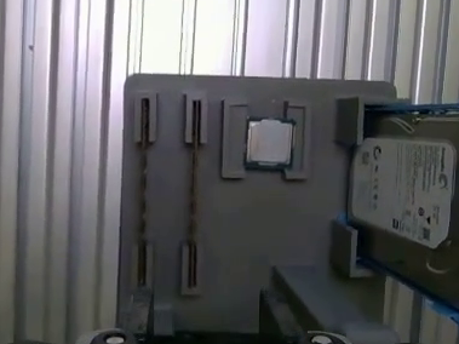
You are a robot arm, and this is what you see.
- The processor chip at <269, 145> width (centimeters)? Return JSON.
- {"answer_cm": 3.3}
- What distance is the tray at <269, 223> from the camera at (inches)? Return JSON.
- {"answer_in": 14.3}
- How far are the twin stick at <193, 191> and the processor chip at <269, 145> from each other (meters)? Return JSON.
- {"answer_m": 0.065}
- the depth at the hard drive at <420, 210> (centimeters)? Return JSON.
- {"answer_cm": 27.0}
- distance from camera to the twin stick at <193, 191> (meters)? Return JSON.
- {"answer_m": 0.356}
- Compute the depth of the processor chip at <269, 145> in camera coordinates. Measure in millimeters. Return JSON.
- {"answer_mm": 348}
